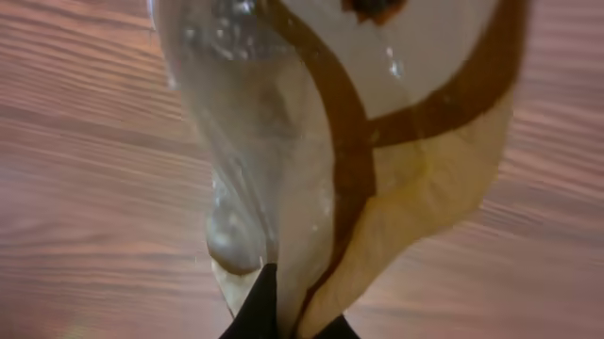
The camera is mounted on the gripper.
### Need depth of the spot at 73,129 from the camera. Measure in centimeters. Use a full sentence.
The estimated depth of the spot at 73,129 from the camera is 20.9 cm.

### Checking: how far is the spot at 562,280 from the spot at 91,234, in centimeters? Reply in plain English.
Straight-line distance, the spot at 562,280 to the spot at 91,234: 36.5 cm.

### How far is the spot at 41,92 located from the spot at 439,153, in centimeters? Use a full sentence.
Measured in 3D, the distance from the spot at 41,92 to the spot at 439,153 is 26.4 cm.

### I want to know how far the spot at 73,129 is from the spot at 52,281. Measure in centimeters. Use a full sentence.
distance from the spot at 73,129 to the spot at 52,281 is roughly 15.6 cm

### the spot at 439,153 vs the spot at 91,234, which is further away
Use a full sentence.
Of the spot at 439,153 and the spot at 91,234, the camera is farther from the spot at 91,234.

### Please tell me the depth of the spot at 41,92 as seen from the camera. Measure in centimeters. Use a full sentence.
Seen from the camera, the spot at 41,92 lies at a depth of 20.0 cm.

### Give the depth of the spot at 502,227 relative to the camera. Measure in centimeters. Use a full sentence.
Measured from the camera, the spot at 502,227 is 21.1 cm away.

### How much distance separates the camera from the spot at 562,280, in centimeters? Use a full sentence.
The image puts the spot at 562,280 at a depth of 22.4 cm.

